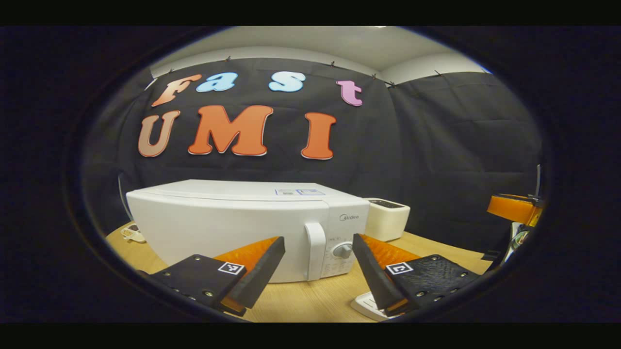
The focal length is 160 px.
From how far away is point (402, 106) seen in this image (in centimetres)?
64.8

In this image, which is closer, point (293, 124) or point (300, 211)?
point (300, 211)

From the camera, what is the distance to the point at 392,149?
25.01 inches

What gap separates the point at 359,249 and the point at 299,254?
10.4cm

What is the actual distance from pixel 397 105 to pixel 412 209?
23.97 inches

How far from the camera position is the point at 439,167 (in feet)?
1.993

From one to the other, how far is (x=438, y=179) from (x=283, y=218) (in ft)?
2.680

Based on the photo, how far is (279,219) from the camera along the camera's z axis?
167 millimetres

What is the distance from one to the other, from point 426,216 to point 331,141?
2.085ft

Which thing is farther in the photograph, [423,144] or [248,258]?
[423,144]

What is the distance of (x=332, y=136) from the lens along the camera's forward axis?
65.1 centimetres

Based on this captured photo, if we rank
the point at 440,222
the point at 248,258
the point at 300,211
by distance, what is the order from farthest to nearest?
the point at 440,222
the point at 300,211
the point at 248,258

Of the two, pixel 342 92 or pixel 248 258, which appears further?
pixel 342 92

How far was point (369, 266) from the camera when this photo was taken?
0.082 m

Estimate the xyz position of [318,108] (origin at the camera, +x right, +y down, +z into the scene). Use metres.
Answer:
(0.030, -0.365, 0.654)

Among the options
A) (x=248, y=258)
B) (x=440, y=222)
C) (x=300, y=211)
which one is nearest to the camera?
(x=248, y=258)

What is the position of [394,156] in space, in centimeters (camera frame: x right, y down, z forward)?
(38.1, -11.1, 63.3)

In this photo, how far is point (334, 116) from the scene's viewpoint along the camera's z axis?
2.152 ft

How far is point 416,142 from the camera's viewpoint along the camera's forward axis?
2.073 feet

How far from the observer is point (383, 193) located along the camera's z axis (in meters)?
0.627

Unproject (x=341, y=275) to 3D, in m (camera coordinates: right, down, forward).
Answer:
(0.053, 0.196, 0.221)

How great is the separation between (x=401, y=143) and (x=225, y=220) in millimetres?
759

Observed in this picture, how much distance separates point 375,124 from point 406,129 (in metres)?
0.177
